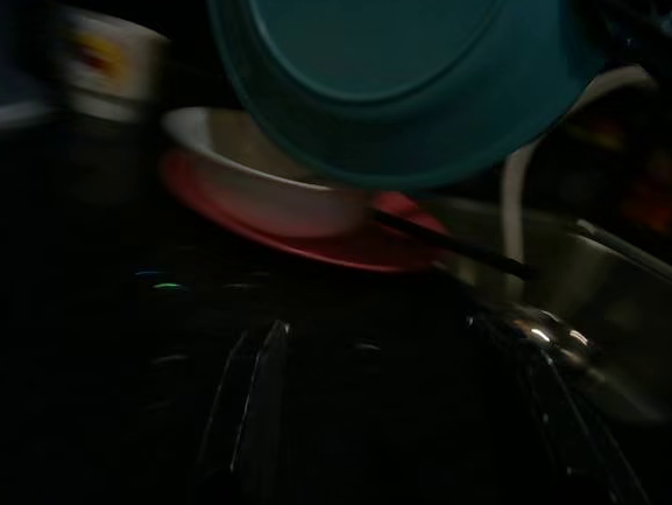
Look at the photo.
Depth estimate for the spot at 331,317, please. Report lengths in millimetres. Approximately 253 millimetres
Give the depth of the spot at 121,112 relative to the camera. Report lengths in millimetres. Approximately 431 millimetres
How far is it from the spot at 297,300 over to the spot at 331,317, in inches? Approximately 0.8 inches
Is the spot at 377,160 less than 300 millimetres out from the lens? Yes
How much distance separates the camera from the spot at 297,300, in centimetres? Approximately 25.8 centimetres
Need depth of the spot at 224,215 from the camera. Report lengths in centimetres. Approximately 28.3 centimetres
